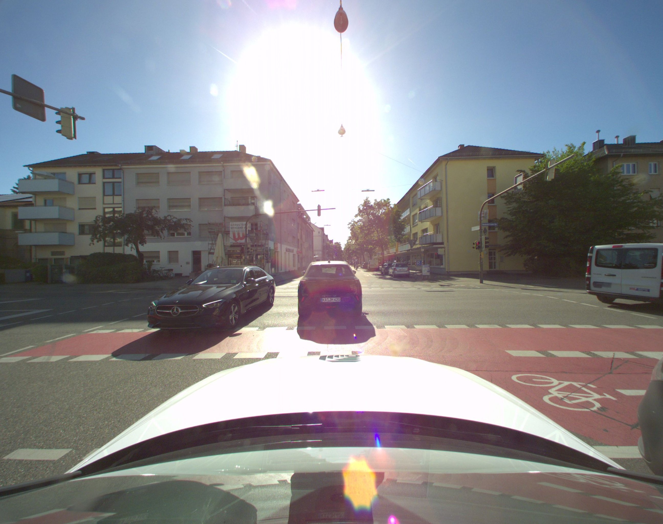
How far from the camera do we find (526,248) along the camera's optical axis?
1985 cm

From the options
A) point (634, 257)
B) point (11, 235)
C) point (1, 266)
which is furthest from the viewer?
point (11, 235)

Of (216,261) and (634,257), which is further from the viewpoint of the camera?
(216,261)

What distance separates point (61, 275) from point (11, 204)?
17528 mm

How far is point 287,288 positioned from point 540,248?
20.2 meters

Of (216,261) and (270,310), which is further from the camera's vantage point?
(216,261)

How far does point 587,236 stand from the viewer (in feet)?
57.5

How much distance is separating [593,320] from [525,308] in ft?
5.10

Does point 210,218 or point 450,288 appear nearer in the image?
point 450,288

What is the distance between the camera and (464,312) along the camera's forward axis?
23.1ft

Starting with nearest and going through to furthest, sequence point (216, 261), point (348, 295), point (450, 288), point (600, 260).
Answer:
point (348, 295) < point (600, 260) < point (450, 288) < point (216, 261)

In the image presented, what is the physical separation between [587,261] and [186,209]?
31327mm

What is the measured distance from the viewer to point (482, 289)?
13.1 m

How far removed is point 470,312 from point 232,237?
72.9 ft

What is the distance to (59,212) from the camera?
25613 mm

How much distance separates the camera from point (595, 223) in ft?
58.0

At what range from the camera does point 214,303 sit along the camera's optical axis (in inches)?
224

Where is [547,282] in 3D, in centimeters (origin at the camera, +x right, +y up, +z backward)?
(1389, -142, -1627)

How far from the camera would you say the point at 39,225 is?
2715 centimetres

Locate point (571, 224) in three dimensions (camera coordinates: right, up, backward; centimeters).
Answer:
(1703, 259, -1794)

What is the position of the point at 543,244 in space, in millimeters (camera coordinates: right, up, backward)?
(16077, 1200, -19196)

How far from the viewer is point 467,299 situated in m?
9.05

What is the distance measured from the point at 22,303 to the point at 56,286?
11674mm
